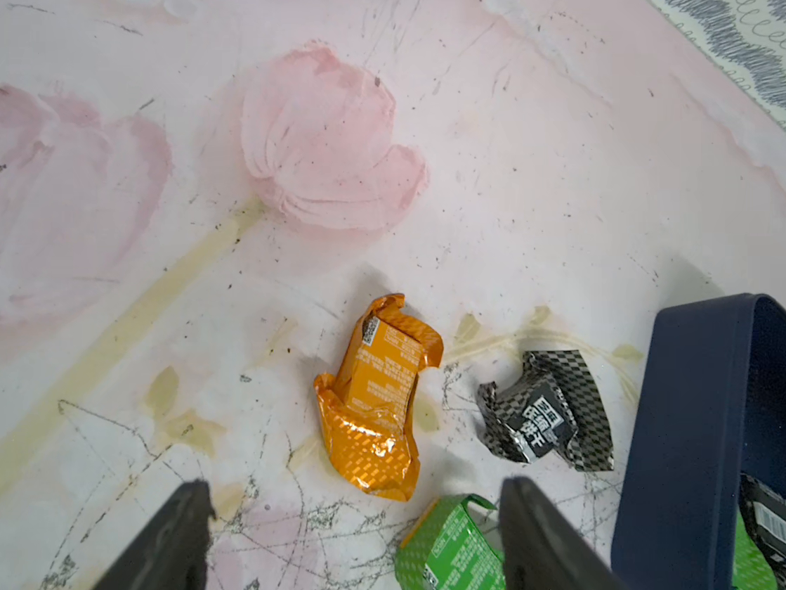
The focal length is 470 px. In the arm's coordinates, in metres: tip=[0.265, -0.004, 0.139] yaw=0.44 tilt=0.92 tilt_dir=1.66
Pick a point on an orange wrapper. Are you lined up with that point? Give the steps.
Orange wrapper: pixel (395, 345)
Going straight down, the gripper lands at: (237, 472)
Error right in the image ≈ 0.067 m
Error up in the image ≈ 0.050 m
Image right, in the arm's axes = (cos(yaw), sin(yaw)) = (cos(0.44), sin(0.44)) = (0.905, 0.426)
Image up, in the arm's axes = (-sin(yaw), cos(yaw)) = (-0.426, 0.905)
Move = error right × image right + error up × image up = 0.067 × (0.905, 0.426) + 0.050 × (-0.426, 0.905) = (0.039, 0.074) m
Target = tip + move = (0.265, -0.004) + (0.039, 0.074) = (0.304, 0.070) m
Distance to move = √(0.039² + 0.074²) = 0.084 m
Lined up (within 0.02 m)? 0.084 ≥ 0.02, so no
